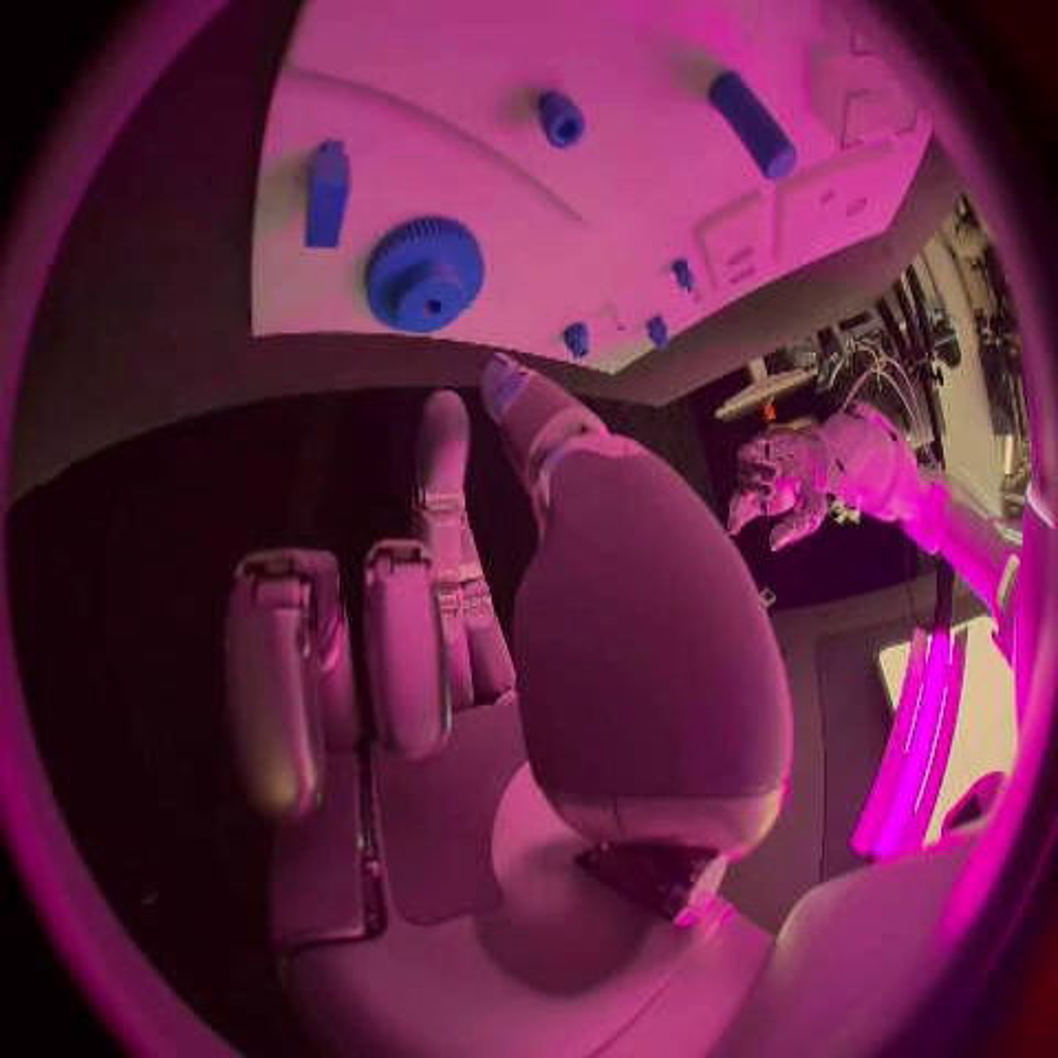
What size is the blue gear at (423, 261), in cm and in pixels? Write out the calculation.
Real size ≈ 4.7 cm
Edges: (423, 219), (423, 331)
Apparent size = 331 - 219 = 112 px
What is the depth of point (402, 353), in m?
0.197
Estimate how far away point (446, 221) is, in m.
0.106
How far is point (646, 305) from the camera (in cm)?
23.1
